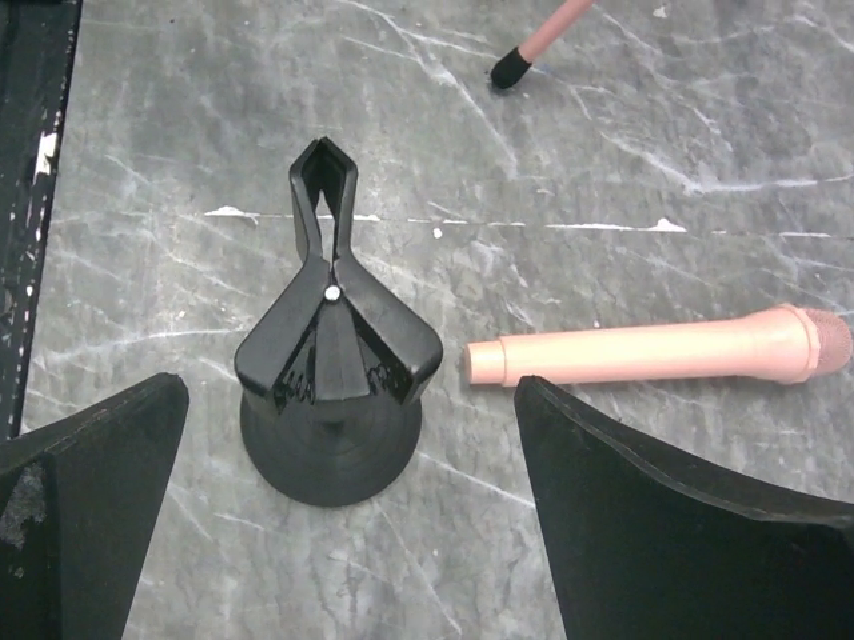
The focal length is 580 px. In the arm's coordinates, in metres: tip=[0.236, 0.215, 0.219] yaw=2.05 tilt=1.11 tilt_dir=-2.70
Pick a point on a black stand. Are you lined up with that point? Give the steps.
Black stand: pixel (339, 354)
Going straight down, the gripper lands at: (345, 389)
Offset right in the image ~ -0.002 m
Offset up in the image ~ 0.008 m
Image right, in the arm's axes = (cos(yaw), sin(yaw)) = (cos(2.05), sin(2.05)) = (-0.461, 0.887)
Image up, in the arm's axes = (-sin(yaw), cos(yaw)) = (-0.887, -0.461)
Move = offset right * image right + offset up * image up = -0.002 * (-0.461, 0.887) + 0.008 * (-0.887, -0.461) = (-0.006, -0.005) m
Goal = tip + move = (0.236, 0.215) + (-0.006, -0.005) = (0.230, 0.210) m
Distance to move = sqrt((-0.006)**2 + (-0.005)**2) = 0.008 m
Lined up (within 0.02 m)? 0.008 < 0.02, so yes
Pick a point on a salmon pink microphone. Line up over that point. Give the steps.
Salmon pink microphone: pixel (783, 346)
Going straight down, the gripper lands at: (345, 389)
Offset right in the image ~ 0.267 m
Offset up in the image ~ 0.047 m
Image right, in the arm's axes = (cos(yaw), sin(yaw)) = (cos(2.05), sin(2.05)) = (-0.461, 0.887)
Image up, in the arm's axes = (-sin(yaw), cos(yaw)) = (-0.887, -0.461)
Move = offset right * image right + offset up * image up = 0.267 * (-0.461, 0.887) + 0.047 * (-0.887, -0.461) = (-0.165, 0.215) m
Goal = tip + move = (0.236, 0.215) + (-0.165, 0.215) = (0.071, 0.430) m
Distance to move = sqrt((-0.165)**2 + 0.215**2) = 0.271 m
Already lined up (within 0.02 m)? 0.271 >= 0.02, so no
